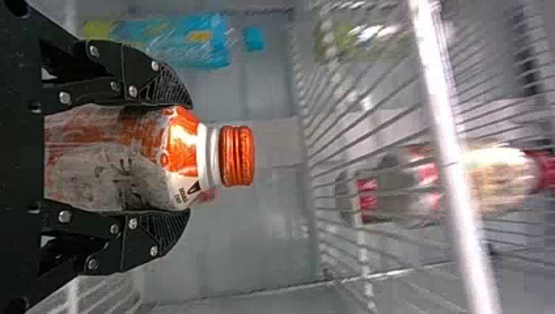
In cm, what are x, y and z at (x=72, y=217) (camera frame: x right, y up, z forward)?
(-7.4, -2.2, 10.0)

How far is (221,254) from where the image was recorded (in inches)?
17.99

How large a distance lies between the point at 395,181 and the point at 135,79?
0.190 metres

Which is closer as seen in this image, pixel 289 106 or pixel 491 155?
pixel 491 155

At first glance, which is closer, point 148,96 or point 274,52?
point 148,96

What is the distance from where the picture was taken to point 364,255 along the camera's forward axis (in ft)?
0.989

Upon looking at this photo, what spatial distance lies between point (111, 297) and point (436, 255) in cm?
51.3

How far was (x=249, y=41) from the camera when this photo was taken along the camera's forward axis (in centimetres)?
35.2

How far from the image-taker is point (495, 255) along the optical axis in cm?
45.8

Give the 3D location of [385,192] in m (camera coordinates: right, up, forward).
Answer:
(0.081, -0.029, 0.221)

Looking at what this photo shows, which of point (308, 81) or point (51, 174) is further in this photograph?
point (308, 81)

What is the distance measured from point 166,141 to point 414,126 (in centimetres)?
47.8

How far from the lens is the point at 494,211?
0.209 metres

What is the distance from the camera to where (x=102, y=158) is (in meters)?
0.146

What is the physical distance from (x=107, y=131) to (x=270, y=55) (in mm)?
421

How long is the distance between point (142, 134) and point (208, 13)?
0.799 ft

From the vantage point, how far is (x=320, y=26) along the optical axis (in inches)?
14.11

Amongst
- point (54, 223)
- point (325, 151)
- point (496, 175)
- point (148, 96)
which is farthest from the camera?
point (325, 151)

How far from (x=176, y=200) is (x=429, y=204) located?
0.169 meters

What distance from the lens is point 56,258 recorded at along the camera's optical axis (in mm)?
102

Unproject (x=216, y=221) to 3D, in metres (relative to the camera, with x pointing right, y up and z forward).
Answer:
(-0.107, -0.108, 0.465)

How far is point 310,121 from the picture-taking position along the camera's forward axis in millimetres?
452

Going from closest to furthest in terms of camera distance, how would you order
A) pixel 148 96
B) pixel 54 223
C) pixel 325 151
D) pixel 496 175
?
pixel 54 223, pixel 148 96, pixel 496 175, pixel 325 151
